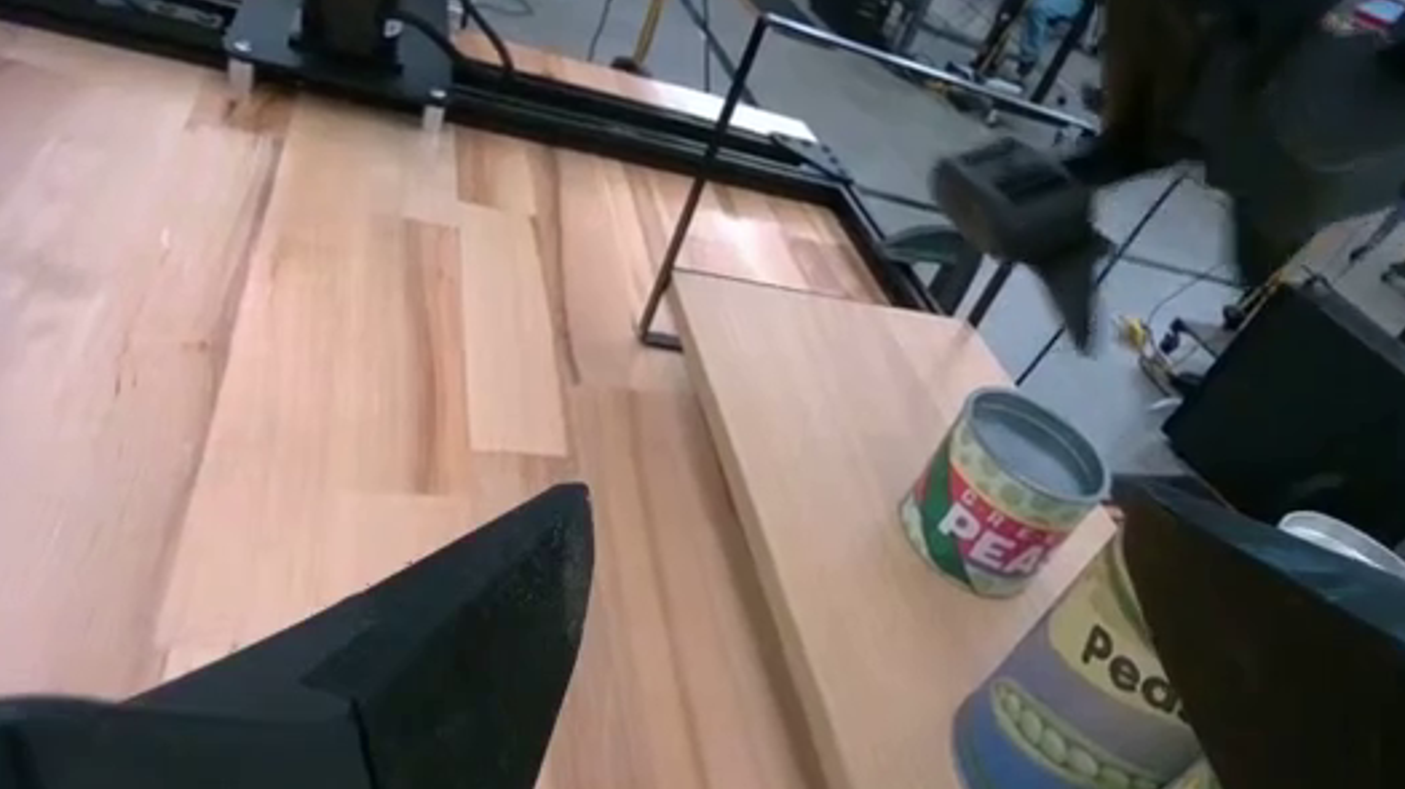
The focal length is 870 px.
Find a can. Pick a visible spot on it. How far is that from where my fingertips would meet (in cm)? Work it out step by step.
Where the fingertips would meet: at (876, 513), depth ~ 10.9 cm
Can: at (1015, 480), depth ~ 31.3 cm
Ahead = object depth - fingertip depth = 31.3 - 10.9 = 20.4 cm
Right of the fingertips ~ 7.0 cm
Down from the fingertips ~ 2.3 cm
Distance = sqrt(ahead**2 + right**2 + down**2) = sqrt(20.4**2 + 7.0**2 + 2.3**2) = 21.7 cm
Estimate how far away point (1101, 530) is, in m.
0.41
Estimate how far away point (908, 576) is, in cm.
33.7
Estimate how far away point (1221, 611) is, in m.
0.09
